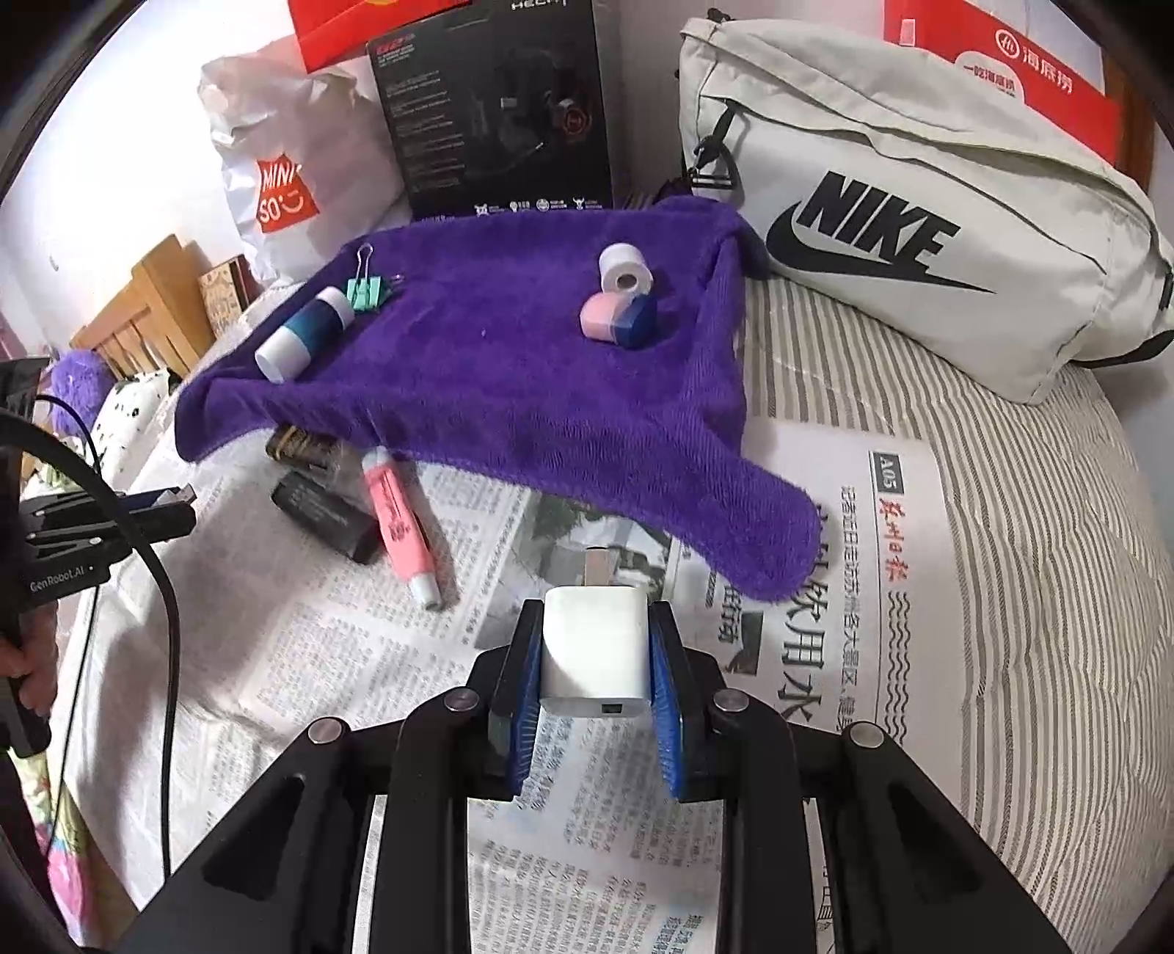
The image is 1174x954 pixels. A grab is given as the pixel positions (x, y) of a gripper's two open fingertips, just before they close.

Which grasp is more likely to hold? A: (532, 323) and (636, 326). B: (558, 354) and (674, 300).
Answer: B

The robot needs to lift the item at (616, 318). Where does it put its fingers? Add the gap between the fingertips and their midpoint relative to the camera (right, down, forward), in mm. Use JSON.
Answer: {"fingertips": [[566, 324], [674, 328]], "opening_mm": 59, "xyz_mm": [12, -92, 228]}

